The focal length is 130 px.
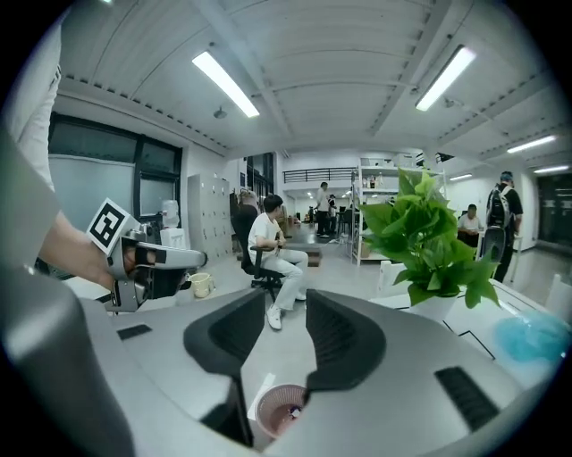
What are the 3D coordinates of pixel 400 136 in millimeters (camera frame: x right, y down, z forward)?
(2705, -2140, 2275)

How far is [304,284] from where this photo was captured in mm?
1854

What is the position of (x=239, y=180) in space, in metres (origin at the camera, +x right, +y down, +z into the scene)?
(-1.589, -1.511, 4.260)

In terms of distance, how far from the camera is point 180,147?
2274 mm

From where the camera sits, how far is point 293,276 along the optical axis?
4.106 ft

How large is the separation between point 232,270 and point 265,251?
4.742 ft

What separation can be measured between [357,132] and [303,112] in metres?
1.389

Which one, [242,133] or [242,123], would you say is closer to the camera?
[242,123]

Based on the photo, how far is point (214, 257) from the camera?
2.610 meters

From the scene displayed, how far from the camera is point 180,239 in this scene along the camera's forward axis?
74.47 inches

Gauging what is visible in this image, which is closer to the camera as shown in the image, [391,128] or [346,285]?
[346,285]

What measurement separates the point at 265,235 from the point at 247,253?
1.132 feet

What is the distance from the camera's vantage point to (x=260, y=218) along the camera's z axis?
139.7cm

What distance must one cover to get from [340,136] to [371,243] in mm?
3404

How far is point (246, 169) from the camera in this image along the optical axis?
181.91 inches

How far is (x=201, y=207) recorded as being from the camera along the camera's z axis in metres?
2.326

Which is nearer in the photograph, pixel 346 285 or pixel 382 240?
pixel 382 240

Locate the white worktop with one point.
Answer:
(514,311)
